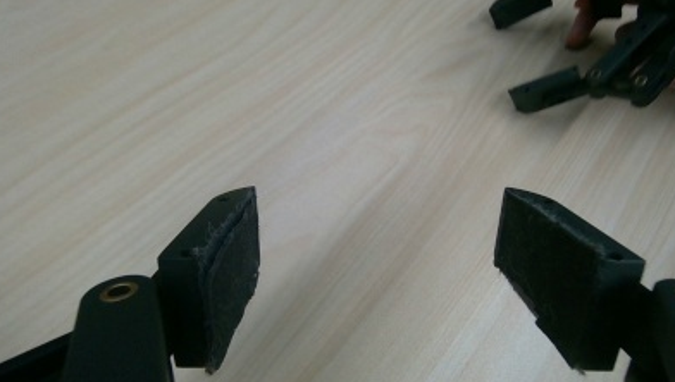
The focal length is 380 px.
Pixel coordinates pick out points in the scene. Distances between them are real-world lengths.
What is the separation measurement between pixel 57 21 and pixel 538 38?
0.344 m

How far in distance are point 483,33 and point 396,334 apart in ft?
0.759

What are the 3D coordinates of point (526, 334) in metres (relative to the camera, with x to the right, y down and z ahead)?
(0.096, 0.074, 0.188)

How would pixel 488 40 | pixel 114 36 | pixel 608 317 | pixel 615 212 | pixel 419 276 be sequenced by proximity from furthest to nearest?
pixel 488 40
pixel 114 36
pixel 615 212
pixel 419 276
pixel 608 317

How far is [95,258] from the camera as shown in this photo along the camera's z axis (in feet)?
0.611

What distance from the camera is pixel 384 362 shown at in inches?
6.98

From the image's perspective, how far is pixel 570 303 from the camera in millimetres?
74

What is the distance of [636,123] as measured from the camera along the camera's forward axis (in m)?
0.256

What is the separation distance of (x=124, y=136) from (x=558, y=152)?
268 millimetres

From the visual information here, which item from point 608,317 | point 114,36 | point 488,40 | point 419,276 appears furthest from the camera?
point 488,40

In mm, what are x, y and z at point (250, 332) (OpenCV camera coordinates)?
(-41, 67, 178)

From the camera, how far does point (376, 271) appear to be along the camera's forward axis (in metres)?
0.195

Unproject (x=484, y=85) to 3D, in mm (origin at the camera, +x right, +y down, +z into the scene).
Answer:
(104, -75, 260)

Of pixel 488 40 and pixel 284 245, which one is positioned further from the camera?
pixel 488 40

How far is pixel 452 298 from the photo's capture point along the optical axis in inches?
7.58

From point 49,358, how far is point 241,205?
44 mm

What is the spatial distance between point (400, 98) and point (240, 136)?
0.348ft

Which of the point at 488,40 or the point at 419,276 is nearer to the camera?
the point at 419,276

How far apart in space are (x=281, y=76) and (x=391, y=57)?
0.261ft

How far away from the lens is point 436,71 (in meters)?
0.261

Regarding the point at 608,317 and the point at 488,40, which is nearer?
the point at 608,317

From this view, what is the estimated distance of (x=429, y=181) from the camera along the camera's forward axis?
0.726 ft

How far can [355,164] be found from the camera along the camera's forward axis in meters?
0.222
